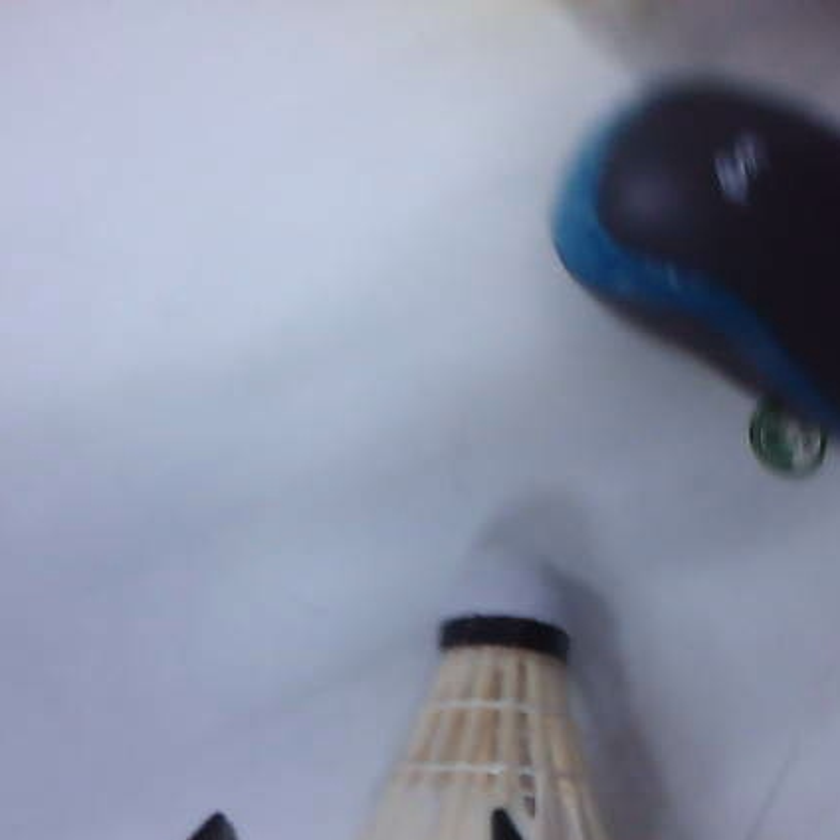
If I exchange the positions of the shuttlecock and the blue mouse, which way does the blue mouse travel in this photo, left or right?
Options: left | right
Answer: left
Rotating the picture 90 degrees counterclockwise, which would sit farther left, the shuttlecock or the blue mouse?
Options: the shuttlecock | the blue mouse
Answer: the blue mouse
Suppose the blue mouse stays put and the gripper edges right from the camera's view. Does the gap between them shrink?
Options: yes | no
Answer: yes
